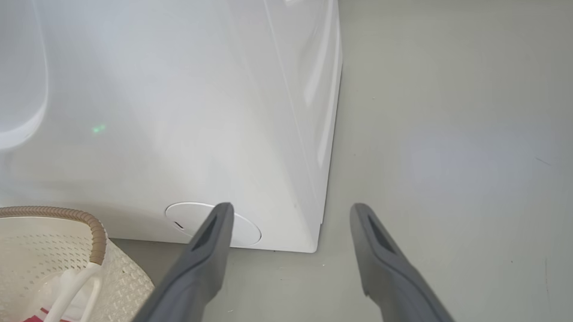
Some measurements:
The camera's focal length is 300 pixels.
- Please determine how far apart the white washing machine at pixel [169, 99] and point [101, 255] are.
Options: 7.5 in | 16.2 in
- 7.5 in
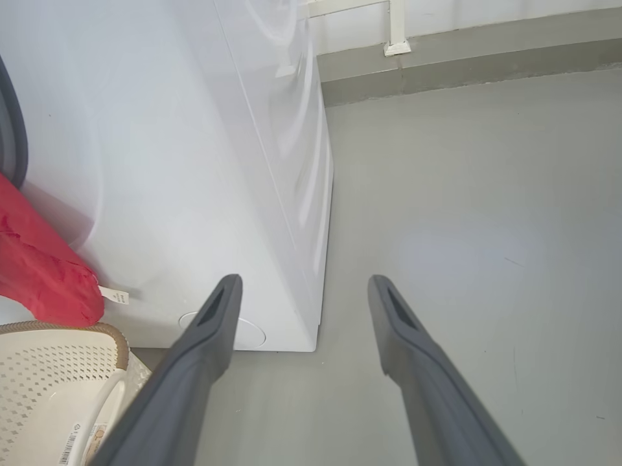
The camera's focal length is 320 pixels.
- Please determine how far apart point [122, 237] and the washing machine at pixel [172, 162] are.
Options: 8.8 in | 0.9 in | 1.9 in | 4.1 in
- 4.1 in
